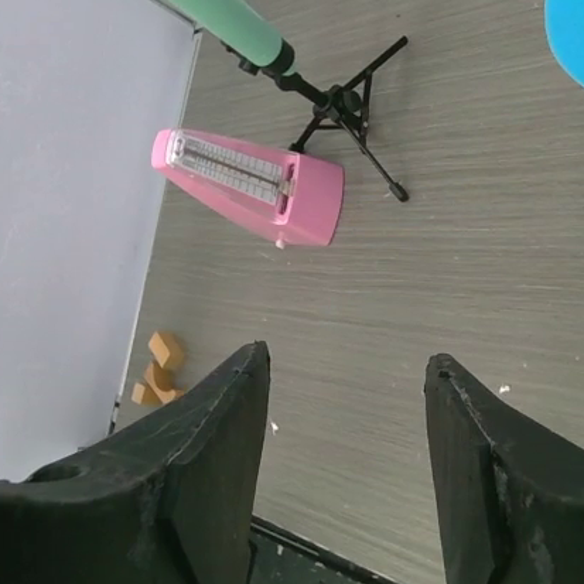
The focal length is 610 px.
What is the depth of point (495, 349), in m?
0.539
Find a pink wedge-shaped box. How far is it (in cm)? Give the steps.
Position in the image: (276, 190)
Opposite edges: (156, 168), (339, 210)
Span in pixels = √((339 - 156)² + (210 - 168)²) = 188 px
Physical span ≈ 20.1 cm
Depth = focal length × physical span / span in pixels = 610 × 20.1 / 188 = 65.2 cm
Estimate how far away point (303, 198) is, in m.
0.655
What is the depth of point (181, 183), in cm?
60.3
